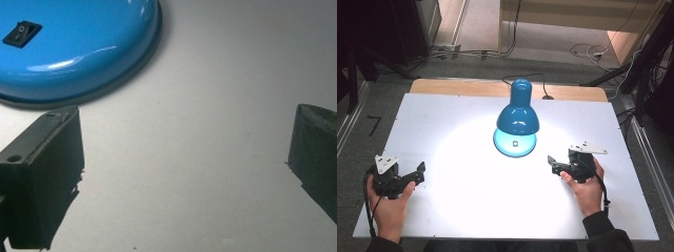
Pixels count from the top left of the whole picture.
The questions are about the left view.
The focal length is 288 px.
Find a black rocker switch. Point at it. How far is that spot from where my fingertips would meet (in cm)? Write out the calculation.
Where the fingertips would meet: pixel (188, 142), depth ≈ 11.2 cm
Black rocker switch: pixel (21, 34), depth ≈ 17.9 cm
Ahead = object depth − fingertip depth = 17.9 − 11.2 = 6.7 cm
Right of the fingertips ≈ -9.9 cm
Down from the fingertips ≈ -6.3 cm
Straight-line distance = √(ahead² + right² + down²) = √(6.7² + (-9.9)² + (-6.3)²) = 13.5 cm
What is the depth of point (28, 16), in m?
0.189
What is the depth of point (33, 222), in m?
0.069
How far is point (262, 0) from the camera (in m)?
0.223
